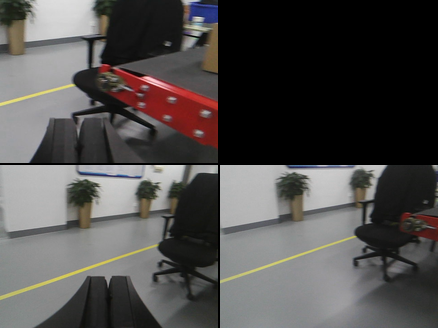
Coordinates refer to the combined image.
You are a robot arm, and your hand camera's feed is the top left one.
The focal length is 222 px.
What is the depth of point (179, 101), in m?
0.607
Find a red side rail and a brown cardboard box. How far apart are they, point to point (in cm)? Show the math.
Red side rail: at (168, 103), depth ≈ 63.2 cm
Brown cardboard box: at (212, 53), depth ≈ 80.8 cm
Difference in the image plane ≈ 27.8 cm
Depth difference = 80.8 - 63.2 = 17.6 cm
Straight-line distance = √(difference in the image plane² + depth difference²) = √(27.8² + 17.6²) = 32.9 cm
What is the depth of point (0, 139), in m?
1.596
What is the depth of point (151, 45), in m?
1.387
